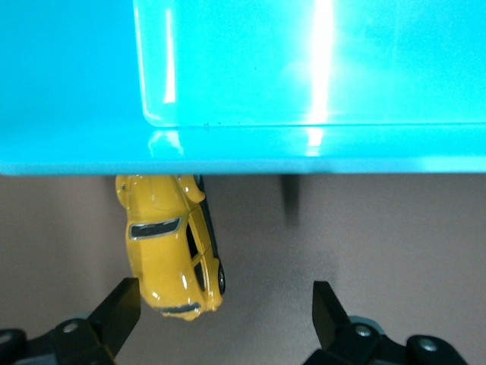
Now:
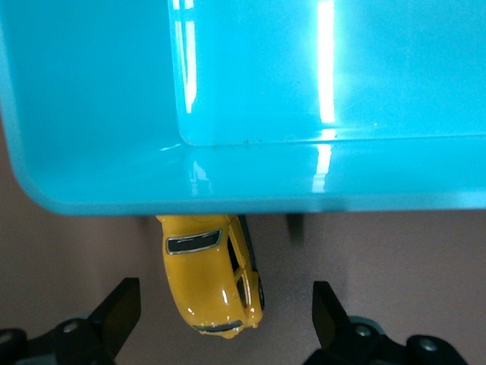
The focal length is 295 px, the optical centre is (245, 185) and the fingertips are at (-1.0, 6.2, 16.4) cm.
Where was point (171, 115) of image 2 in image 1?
[136, 99]
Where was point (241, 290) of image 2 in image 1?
[199, 275]
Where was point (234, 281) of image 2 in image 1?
[191, 266]
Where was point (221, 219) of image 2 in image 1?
[181, 208]
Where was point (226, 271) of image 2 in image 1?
[184, 257]
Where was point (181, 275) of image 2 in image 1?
[142, 259]
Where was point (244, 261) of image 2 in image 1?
[203, 247]
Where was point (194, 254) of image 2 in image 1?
[154, 240]
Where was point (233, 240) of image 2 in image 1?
[193, 228]
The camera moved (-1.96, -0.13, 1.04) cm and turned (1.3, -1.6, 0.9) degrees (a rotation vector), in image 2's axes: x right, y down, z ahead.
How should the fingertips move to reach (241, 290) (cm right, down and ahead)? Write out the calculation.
In image 1: (199, 275)
Lens distortion: small
With the camera's turn undone = (199, 275) rotated by (-1.3, 1.6, -0.9) degrees = (209, 283)
Shift in x = 209 - 241 = -32 px
Pixels from centre = 209 - 245 = -36 px
Depth = (focal length * move right - pixels from centre * move ahead) / shift = (295 * (-1.96) - (-36) * 1.04) / (-32) = (-578.2 - (-37.44)) / (-32) = -540.76 / (-32) = 16.9 cm
Right of the camera = (x - centre x) * depth / focal length = (241 - 245) * 16.9 / 295 = -0.2 cm
Down from the camera = (y - centre y) * depth / focal length = (290 - 185) * 16.9 / 295 = 6.0 cm
From the fingertips = (right, down, depth) - fingertips = (-0.2, 6.0, 16.9) - (-1.0, 6.2, 16.4) = (0.8, -0.2, 0.5) cm
Between the fingers? yes
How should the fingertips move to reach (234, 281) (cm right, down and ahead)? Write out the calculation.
In image 1: (191, 266)
Lens distortion: small
With the camera's turn undone = (191, 266) rotated by (-1.3, 1.6, -0.9) degrees = (200, 274)
Shift in x = 200 - 234 = -34 px
Pixels from centre = 200 - 245 = -45 px
Depth = (focal length * move right - pixels from centre * move ahead) / shift = (295 * (-1.96) - (-45) * 1.04) / (-34) = (-578.2 - (-46.8)) / (-34) = -531.4 / (-34) = 15.6 cm
Right of the camera = (x - centre x) * depth / focal length = (234 - 245) * 15.6 / 295 = -0.6 cm
Down from the camera = (y - centre y) * depth / focal length = (281 - 185) * 15.6 / 295 = 5.1 cm
From the fingertips = (right, down, depth) - fingertips = (-0.6, 5.1, 15.6) - (-1.0, 6.2, 16.4) = (0.4, -1.1, -0.8) cm
Between the fingers? maybe
